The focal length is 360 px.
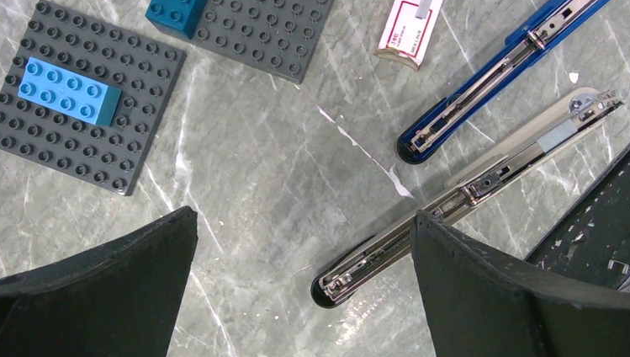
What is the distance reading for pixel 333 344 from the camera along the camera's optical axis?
0.30m

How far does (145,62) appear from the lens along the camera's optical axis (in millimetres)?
295

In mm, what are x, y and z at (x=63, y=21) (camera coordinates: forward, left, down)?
(297, 208, -130)

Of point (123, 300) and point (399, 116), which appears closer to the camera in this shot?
point (123, 300)

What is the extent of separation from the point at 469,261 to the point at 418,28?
25.3cm

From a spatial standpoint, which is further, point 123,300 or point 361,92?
point 361,92

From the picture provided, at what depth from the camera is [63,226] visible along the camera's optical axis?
301 mm

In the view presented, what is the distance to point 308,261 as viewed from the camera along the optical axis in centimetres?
30.1

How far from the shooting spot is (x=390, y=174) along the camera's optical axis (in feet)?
1.00

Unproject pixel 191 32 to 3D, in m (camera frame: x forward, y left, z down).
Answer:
(0.292, 0.100, -0.118)

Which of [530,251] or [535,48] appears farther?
[530,251]

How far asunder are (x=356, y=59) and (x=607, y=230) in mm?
256

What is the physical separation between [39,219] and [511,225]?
1.293 ft

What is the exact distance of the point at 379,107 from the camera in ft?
1.00

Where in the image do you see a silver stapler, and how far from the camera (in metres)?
[467,191], 0.277 metres

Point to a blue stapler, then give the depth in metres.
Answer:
[510,60], 0.281 metres

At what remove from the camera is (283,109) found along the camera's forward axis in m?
0.30

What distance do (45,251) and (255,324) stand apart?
18.5cm

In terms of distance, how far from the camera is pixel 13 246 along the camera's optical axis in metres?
0.30
